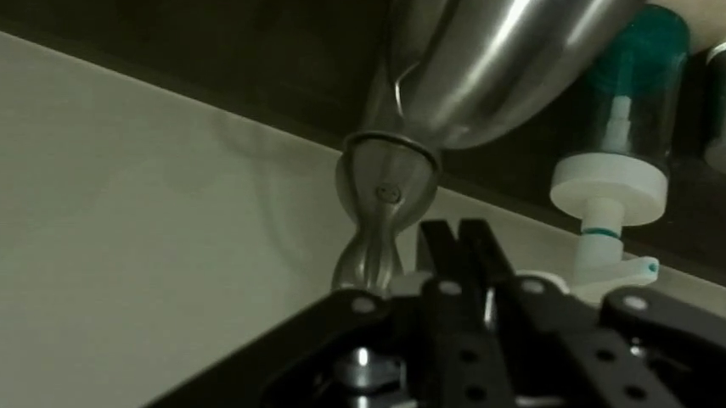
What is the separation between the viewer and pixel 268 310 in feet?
1.28

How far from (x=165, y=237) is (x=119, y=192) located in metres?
0.04

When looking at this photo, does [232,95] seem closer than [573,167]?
No

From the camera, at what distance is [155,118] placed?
1.301ft

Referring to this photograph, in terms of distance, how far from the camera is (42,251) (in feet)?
1.23

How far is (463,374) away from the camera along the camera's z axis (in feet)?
0.31

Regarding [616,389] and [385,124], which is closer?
[616,389]

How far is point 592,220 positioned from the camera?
333mm

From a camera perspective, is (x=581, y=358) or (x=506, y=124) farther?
(x=506, y=124)

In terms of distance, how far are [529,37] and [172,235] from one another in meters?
0.31

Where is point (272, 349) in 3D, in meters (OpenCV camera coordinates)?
(-0.016, 0.025, 0.107)

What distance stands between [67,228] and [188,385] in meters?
0.32

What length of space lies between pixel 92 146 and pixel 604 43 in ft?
1.11

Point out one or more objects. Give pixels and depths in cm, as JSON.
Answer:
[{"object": "pump bottle", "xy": [611, 171], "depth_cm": 32.0}, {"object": "tap", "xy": [480, 57], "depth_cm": 13.8}]

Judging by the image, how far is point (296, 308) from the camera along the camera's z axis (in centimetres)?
39.2

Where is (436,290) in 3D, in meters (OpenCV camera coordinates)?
(0.015, 0.018, 0.127)

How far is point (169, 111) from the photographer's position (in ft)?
1.31

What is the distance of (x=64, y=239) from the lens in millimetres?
377
